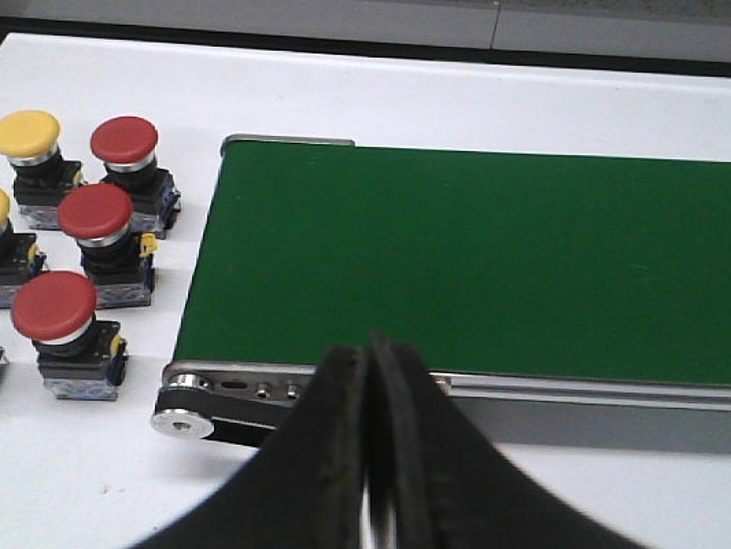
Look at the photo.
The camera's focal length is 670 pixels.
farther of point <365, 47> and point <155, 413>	point <365, 47>
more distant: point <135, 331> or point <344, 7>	point <344, 7>
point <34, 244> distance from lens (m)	0.388
